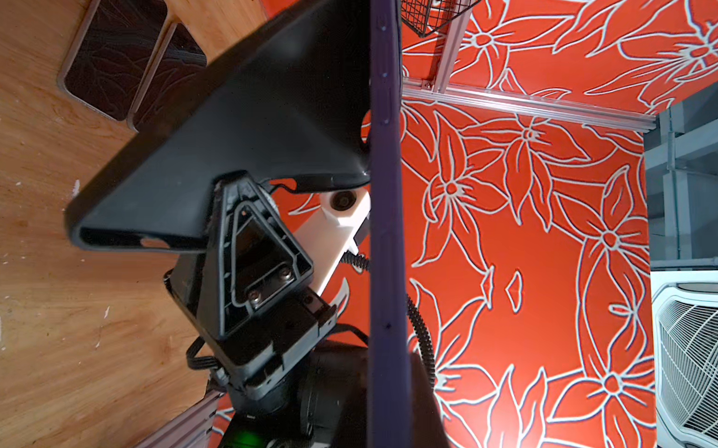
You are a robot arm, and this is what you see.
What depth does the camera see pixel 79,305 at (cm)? 36.5 centimeters
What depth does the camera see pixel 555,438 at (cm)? 67.2 centimeters
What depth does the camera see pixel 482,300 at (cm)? 72.0 centimeters
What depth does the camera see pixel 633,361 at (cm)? 67.4 centimeters
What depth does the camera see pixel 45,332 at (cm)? 33.8 centimeters
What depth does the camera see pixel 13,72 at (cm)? 26.2 centimeters
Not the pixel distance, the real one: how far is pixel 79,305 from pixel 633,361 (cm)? 97.2 centimeters
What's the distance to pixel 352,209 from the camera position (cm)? 24.1 centimeters
